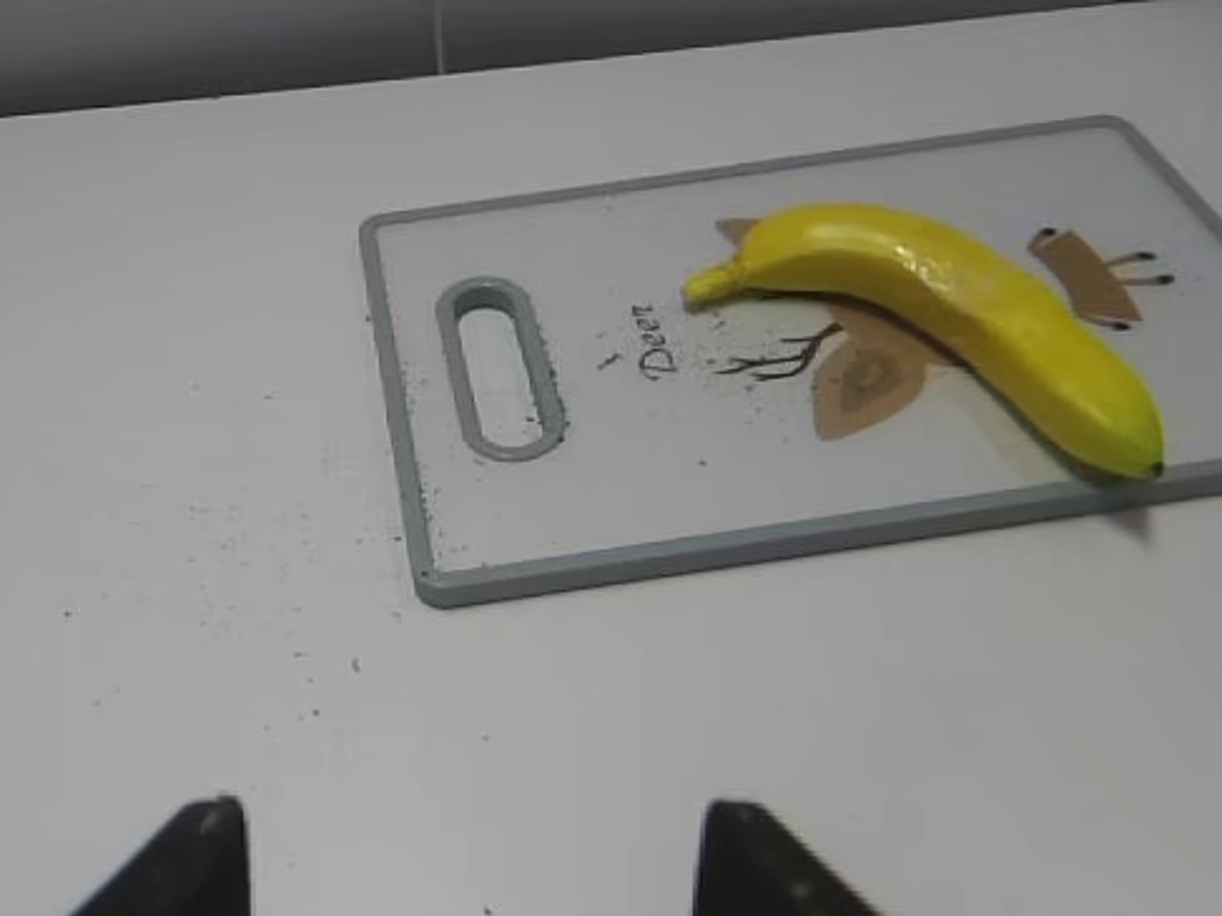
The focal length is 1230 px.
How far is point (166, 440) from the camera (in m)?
0.484
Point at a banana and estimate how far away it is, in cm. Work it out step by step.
Location: (929, 274)
Edges: (743, 238), (1149, 397)
Size in pixels = √((1149 - 743)² + (397 - 238)²) = 436 px
True size ≈ 16.1 cm
Depth = focal length · true size / size in pixels = 1230 · 16.1 / 436 = 45.4 cm
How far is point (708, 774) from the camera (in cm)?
37.9
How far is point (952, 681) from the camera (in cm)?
39.5
